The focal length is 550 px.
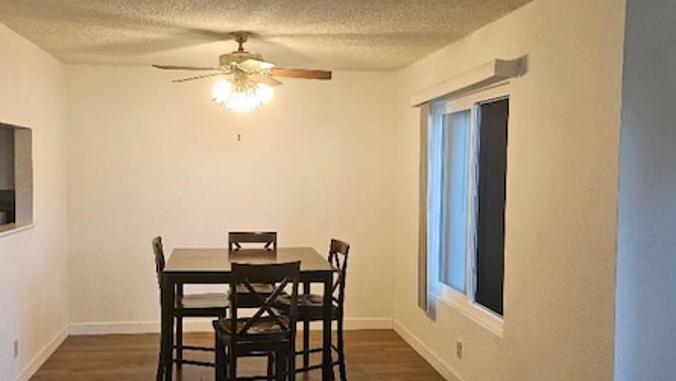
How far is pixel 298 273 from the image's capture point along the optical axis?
9.98ft

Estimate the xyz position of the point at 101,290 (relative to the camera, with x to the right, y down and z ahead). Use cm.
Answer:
(-216, 91, 482)

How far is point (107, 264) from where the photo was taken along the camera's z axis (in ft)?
15.8

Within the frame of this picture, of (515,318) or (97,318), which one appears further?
(97,318)

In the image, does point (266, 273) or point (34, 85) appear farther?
point (34, 85)

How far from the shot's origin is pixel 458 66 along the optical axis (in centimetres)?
389

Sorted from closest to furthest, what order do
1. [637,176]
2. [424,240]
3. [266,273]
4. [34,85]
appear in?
[637,176] → [266,273] → [34,85] → [424,240]

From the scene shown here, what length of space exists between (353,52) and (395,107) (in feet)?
3.74

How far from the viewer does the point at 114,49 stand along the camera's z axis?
399cm

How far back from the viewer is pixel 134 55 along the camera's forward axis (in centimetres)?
424

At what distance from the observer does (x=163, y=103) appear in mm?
4861

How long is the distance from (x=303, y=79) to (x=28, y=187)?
2.53 m

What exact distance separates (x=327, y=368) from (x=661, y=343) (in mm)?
1764

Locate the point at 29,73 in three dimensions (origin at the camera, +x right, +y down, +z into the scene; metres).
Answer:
(-2.20, -0.84, 3.71)

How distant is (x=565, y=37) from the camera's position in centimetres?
270

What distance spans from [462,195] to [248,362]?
2.08 meters

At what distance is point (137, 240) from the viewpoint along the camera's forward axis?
16.0 feet

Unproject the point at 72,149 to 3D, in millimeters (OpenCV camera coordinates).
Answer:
(-2386, -368, 4713)

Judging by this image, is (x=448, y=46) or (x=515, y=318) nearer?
(x=515, y=318)

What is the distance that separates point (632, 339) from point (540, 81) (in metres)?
1.30

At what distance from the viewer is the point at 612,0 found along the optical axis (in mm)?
2409

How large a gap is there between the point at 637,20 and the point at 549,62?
513mm

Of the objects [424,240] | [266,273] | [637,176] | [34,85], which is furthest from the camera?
[424,240]
